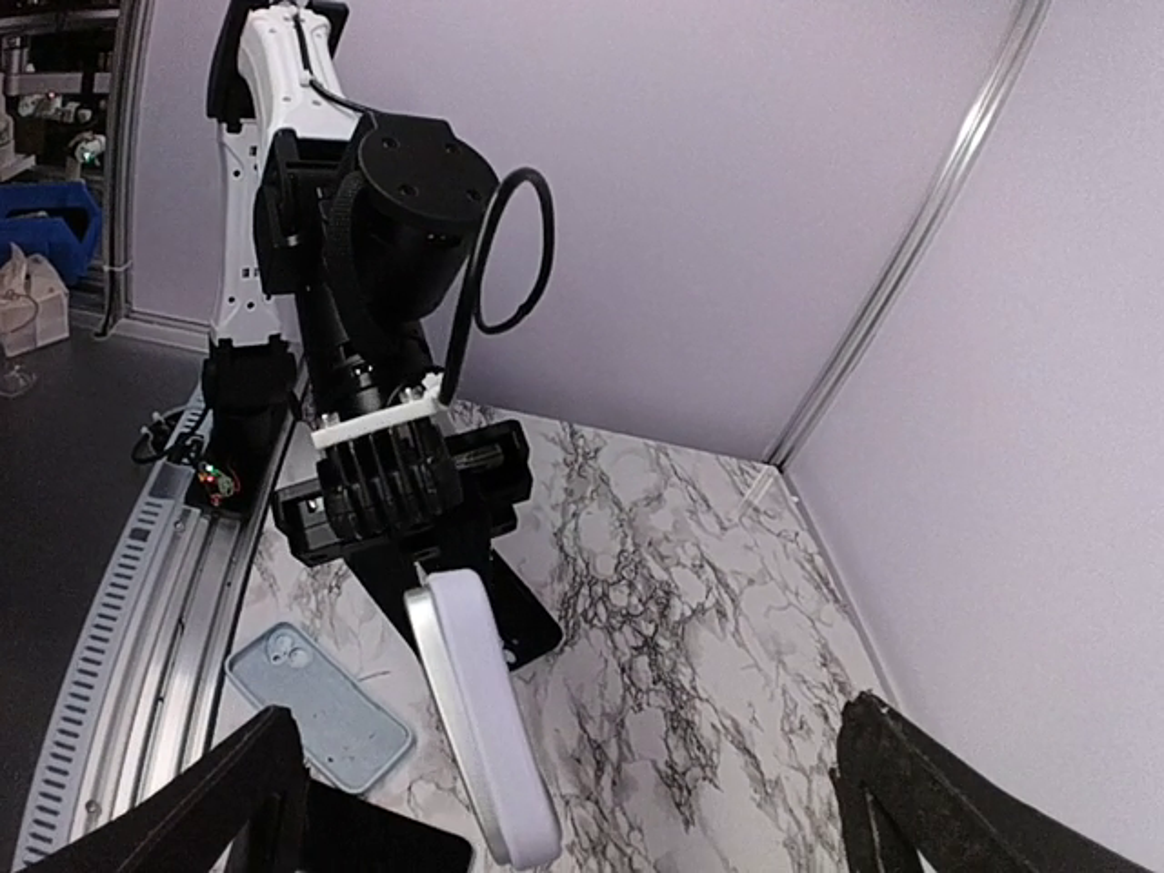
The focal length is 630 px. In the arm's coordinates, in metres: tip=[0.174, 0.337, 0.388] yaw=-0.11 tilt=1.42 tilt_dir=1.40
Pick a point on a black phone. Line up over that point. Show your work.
Black phone: pixel (350, 835)
Where the gripper would land: (510, 816)
Gap right in the picture ≈ -0.021 m
Gap up in the picture ≈ 0.085 m (as if seen from straight overhead; perspective puts the point's pixel below the landing spot)
Picture right, in the arm's axes = (cos(yaw), sin(yaw)) = (cos(-0.11), sin(-0.11)) = (0.994, -0.110)
Picture up, in the arm's axes = (-sin(yaw), cos(yaw)) = (0.110, 0.994)
Move = gap right × picture right + gap up × picture up = -0.021 × (0.994, -0.110) + 0.085 × (0.110, 0.994) = (-0.012, 0.087) m
Target = tip + move = (0.174, 0.337) + (-0.012, 0.087) = (0.162, 0.424) m
Distance to move = √((-0.012)² + 0.087²) = 0.088 m
Lined up before moving (within 0.02 m)? 0.088 ≥ 0.02, so no
